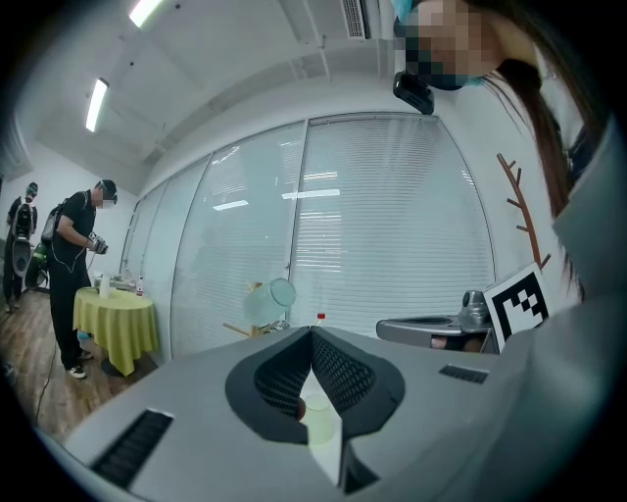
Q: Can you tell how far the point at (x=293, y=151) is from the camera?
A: 93.7 cm
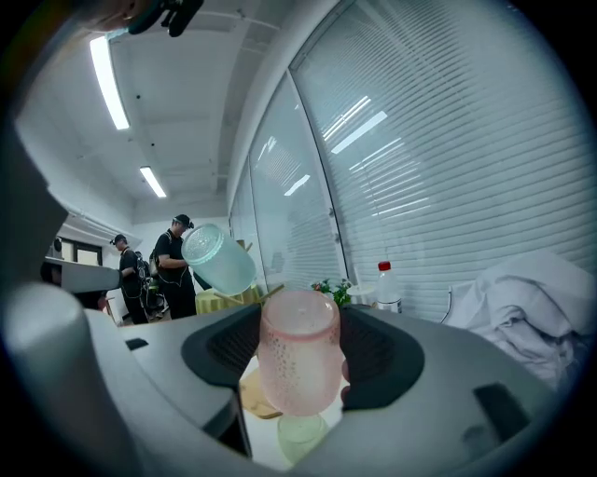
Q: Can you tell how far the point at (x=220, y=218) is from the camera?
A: 402.9 cm
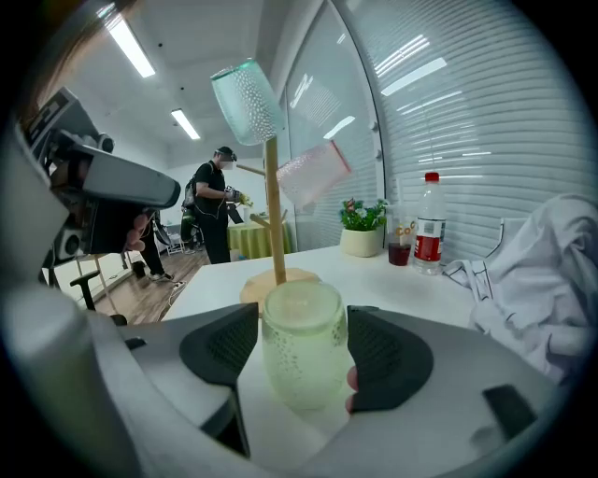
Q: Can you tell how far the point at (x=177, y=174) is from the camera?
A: 332.6 cm
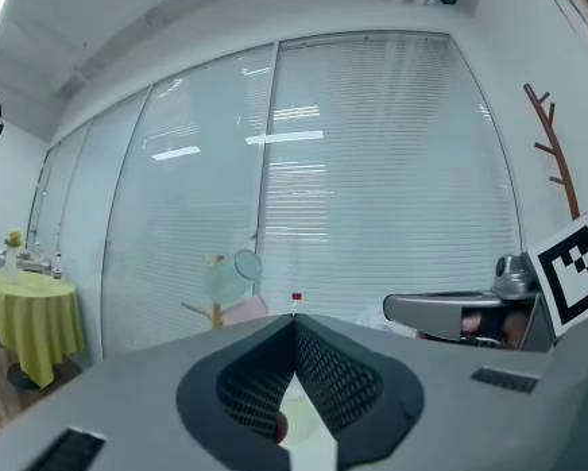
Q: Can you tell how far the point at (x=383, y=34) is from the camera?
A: 79.2 cm
